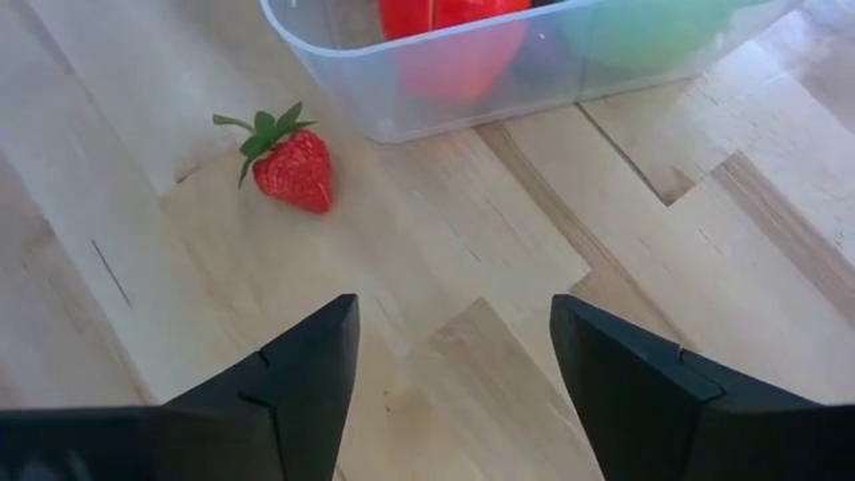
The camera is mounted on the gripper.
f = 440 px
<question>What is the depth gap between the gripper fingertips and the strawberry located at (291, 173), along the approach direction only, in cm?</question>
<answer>7.1 cm</answer>
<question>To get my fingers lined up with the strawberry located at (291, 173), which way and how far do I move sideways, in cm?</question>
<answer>6.2 cm left</answer>
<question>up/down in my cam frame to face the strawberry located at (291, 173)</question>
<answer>up</answer>
